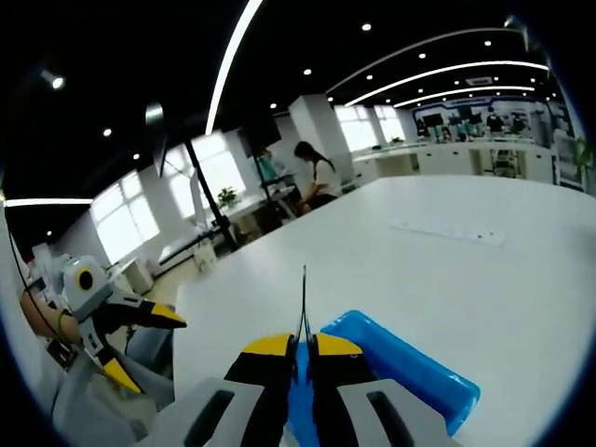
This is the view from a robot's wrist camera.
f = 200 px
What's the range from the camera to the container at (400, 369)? Approximately 14.2 cm.
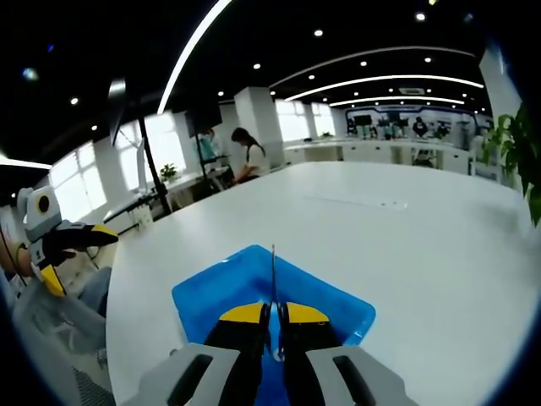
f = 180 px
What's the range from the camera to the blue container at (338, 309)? Approximately 12.6 cm.
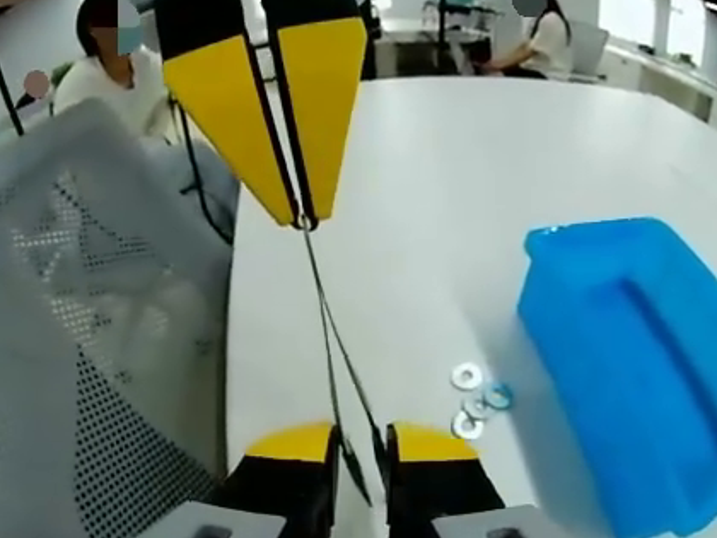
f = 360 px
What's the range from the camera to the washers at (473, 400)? Approximately 16.4 cm.
